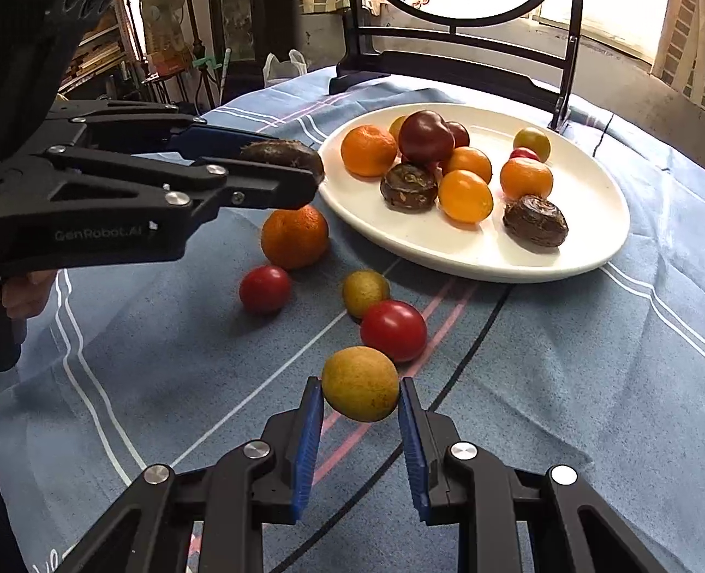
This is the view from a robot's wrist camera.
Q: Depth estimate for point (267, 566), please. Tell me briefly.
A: Point (267, 566) lies at roughly 10.1 cm from the camera.
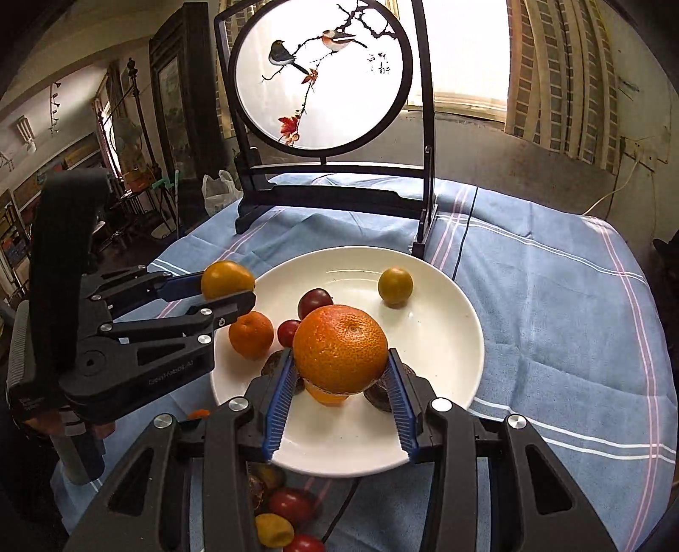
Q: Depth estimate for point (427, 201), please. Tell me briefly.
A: Point (427, 201) lies at roughly 33.9 cm from the camera.
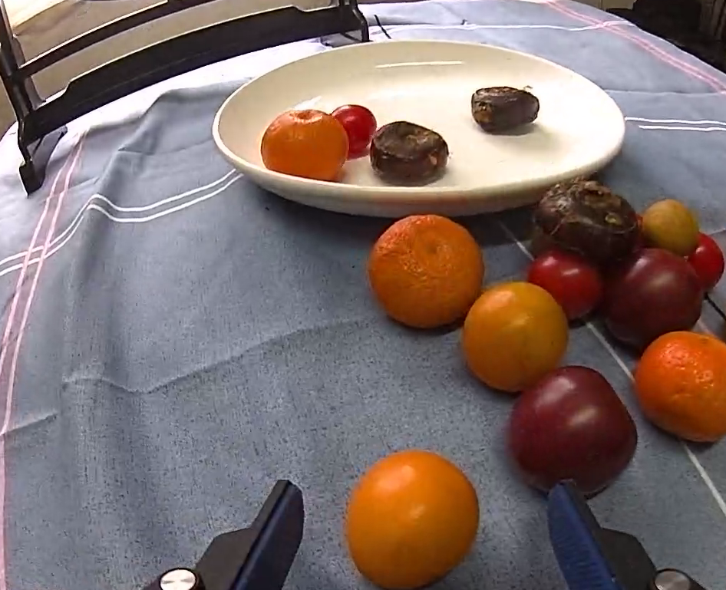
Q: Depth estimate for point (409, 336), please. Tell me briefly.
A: Point (409, 336) lies at roughly 18.0 cm from the camera.
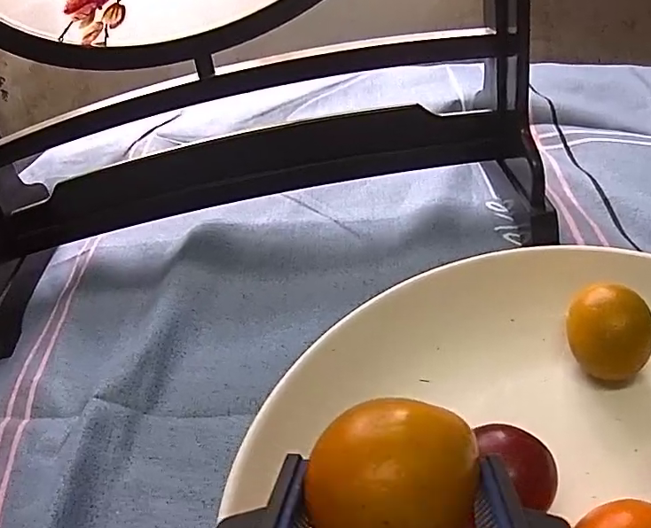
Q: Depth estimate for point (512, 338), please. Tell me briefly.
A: Point (512, 338) lies at roughly 22.0 cm from the camera.
